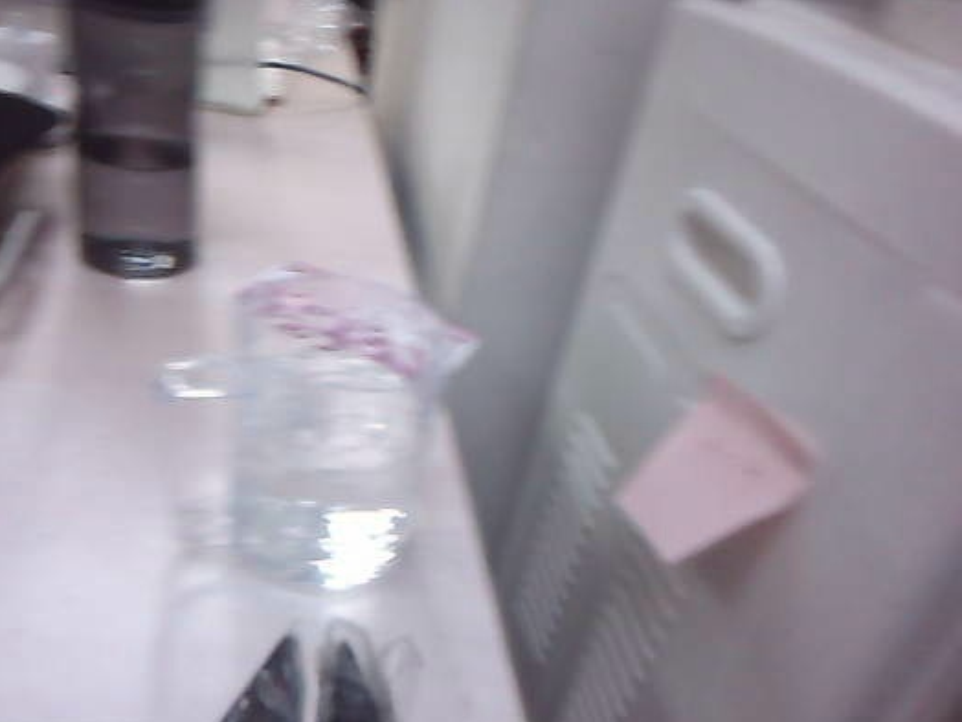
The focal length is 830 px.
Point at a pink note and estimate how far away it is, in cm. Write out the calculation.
Position in the image: (713, 465)
Edge pixels: (650, 545), (776, 419)
Size in pixels = sqrt((776 - 650)^2 + (545 - 419)^2) = 178 px
Physical size ≈ 7.3 cm
Depth = focal length * physical size / size in pixels = 830 * 7.3 / 178 = 34.0 cm
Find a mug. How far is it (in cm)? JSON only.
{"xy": [327, 430], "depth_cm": 27.4}
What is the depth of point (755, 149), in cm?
35.1
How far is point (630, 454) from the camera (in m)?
0.444
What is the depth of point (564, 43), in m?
0.463
